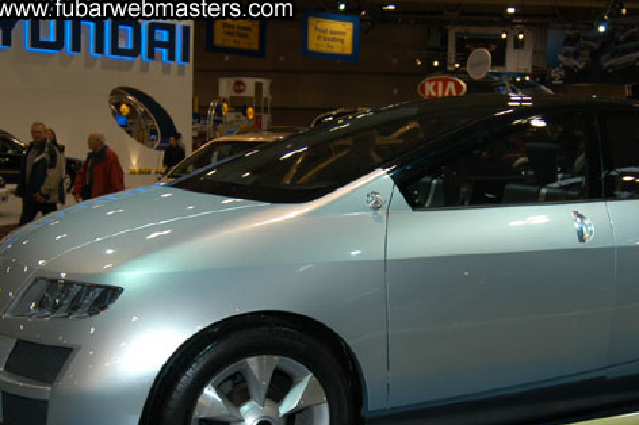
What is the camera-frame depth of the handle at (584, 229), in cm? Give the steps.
Edges: (579, 211), (584, 242)
Physical size across the line of sight ≈ 12.8 cm
Size in the image = √((584 − 579)² + (242 − 211)²) = 31 px
Focal length ≈ 920 px
Distance from the camera = focal length × physical size ÷ size in the image = 920 × 12.8 ÷ 31 = 379.9 cm
